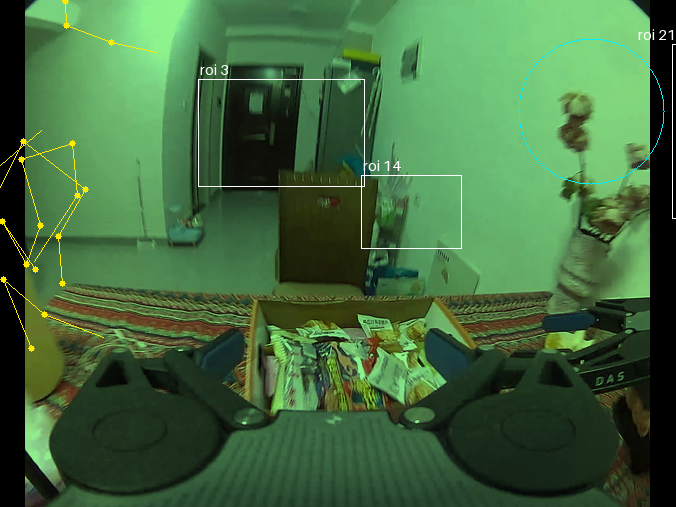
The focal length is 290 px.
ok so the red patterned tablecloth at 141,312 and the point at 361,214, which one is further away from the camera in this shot point at 361,214
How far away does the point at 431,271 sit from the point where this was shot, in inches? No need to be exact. 64
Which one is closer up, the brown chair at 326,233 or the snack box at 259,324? snack box
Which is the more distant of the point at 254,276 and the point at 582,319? point at 254,276
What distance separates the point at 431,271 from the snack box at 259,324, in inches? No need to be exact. 54
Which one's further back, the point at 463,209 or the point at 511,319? point at 463,209
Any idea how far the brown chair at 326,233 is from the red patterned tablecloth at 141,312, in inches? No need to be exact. 31
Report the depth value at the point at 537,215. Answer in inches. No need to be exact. 33
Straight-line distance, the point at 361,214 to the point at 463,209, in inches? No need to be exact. 22
